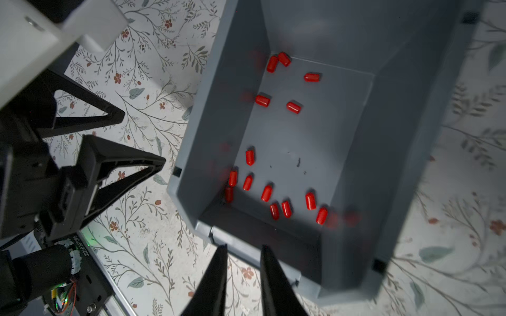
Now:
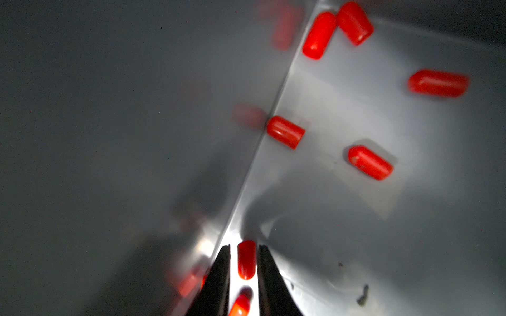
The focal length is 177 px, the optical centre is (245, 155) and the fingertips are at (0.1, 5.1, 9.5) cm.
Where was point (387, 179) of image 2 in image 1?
[299, 112]
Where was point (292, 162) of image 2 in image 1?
[266, 112]
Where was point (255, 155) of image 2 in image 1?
[251, 111]
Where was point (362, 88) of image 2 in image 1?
[289, 81]
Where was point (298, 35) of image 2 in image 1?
[265, 64]
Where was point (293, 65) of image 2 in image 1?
[264, 74]
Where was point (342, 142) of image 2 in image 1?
[284, 101]
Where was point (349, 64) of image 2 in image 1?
[284, 73]
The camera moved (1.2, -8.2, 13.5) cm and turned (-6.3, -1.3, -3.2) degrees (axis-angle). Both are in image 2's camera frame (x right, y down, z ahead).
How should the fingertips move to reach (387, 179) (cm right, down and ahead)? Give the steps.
Same point in image 1: (299, 112)
Lens distortion: small, but non-square pixels can throw off triangulation
Estimated depth ≈ 8.4 cm
Right of the camera = (x - centre x) × depth / focal length = (387 - 245) × 8.4 / 177 = 6.7 cm
Down from the camera = (y - centre y) × depth / focal length = (179 - 155) × 8.4 / 177 = 1.1 cm
From the fingertips = (right, down, depth) - fingertips = (6.7, 1.1, 8.4) - (0.1, 5.1, 9.5) = (6.6, -4.0, -1.1) cm
Would closing now pinch that exact spot? no
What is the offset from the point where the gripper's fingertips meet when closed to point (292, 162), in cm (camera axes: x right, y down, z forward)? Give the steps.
Same point in image 1: (266, 112)
Lens distortion: small, but non-square pixels can throw off triangulation
Estimated depth ≈ 9.7 cm
Right of the camera = (x - centre x) × depth / focal length = (292 - 245) × 9.7 / 177 = 2.6 cm
Down from the camera = (y - centre y) × depth / focal length = (162 - 155) × 9.7 / 177 = 0.4 cm
From the fingertips = (right, down, depth) - fingertips = (2.6, 0.4, 9.7) - (0.1, 5.1, 9.5) = (2.5, -4.7, 0.2) cm
Would closing now pinch that exact spot? no
